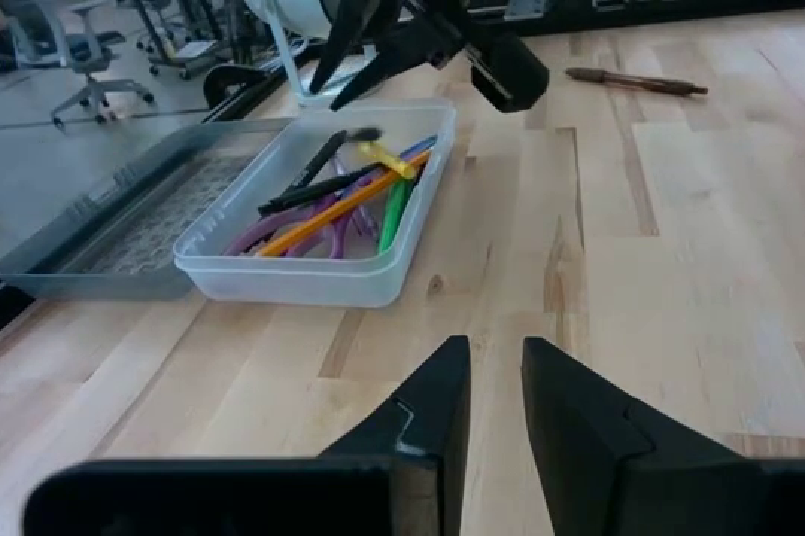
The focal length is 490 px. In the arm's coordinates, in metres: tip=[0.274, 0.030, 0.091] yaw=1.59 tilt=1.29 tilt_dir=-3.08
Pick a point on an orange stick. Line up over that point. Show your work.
Orange stick: at (362, 194)
Spot straight below the gripper: below the image
Gap right in the image ≈ -0.077 m
Gap up in the image ≈ 0.210 m
Image right, in the arm's axes = (cos(yaw), sin(yaw)) = (cos(1.59), sin(1.59)) = (-0.019, 1.000)
Image up, in the arm's axes = (-sin(yaw), cos(yaw)) = (-1.000, -0.019)
Move = gap right × image right + gap up × image up = -0.077 × (-0.019, 1.000) + 0.210 × (-1.000, -0.019) = (-0.209, -0.081) m
Goal = tip + move = (0.274, 0.030) + (-0.209, -0.081) = (0.065, -0.051) m
Distance to move = √((-0.209)² + (-0.081)²) = 0.224 m
Lined up to begin with (within 0.02 m)? 0.224 ≥ 0.02, so no
